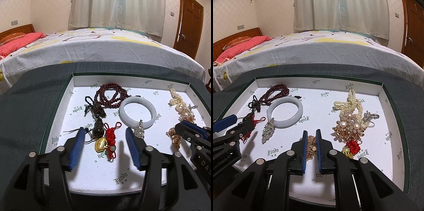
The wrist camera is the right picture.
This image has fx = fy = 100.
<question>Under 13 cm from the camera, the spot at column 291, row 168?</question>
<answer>Yes</answer>
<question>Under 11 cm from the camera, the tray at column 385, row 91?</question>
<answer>No</answer>
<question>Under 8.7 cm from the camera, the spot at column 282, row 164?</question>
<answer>Yes</answer>
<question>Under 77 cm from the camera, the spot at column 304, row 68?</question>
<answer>Yes</answer>
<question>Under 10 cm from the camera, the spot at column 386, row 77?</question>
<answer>No</answer>
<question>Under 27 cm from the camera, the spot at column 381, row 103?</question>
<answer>Yes</answer>
